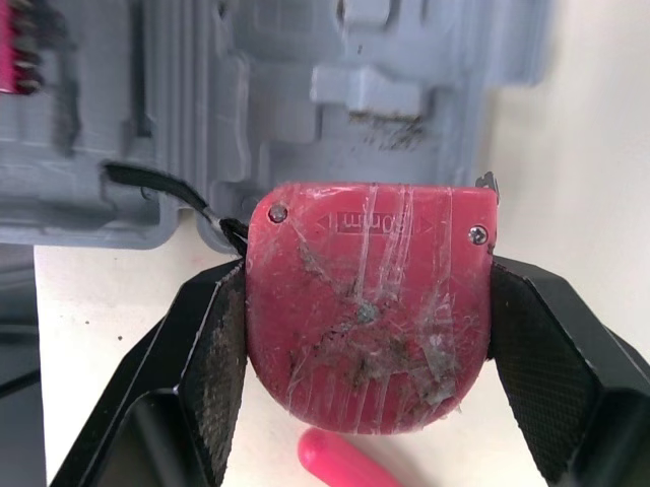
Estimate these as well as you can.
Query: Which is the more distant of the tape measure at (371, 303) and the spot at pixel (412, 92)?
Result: The spot at pixel (412, 92)
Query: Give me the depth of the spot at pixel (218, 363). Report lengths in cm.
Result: Approximately 7.2cm
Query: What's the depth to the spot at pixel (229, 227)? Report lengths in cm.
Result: Approximately 10.8cm
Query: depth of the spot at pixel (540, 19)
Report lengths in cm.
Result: Approximately 16.9cm
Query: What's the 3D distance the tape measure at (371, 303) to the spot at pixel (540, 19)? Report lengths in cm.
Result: Approximately 15.9cm
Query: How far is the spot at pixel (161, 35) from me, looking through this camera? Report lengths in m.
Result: Approximately 0.168m
